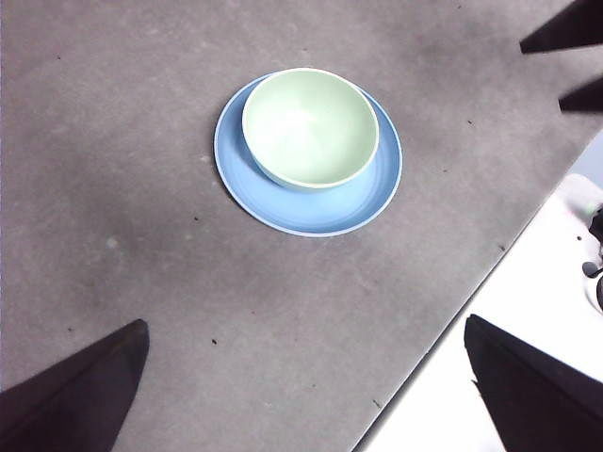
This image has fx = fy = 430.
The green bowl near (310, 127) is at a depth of 0.49 m.
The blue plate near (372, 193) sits 0.46 m from the camera.
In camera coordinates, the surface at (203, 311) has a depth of 0.40 m.
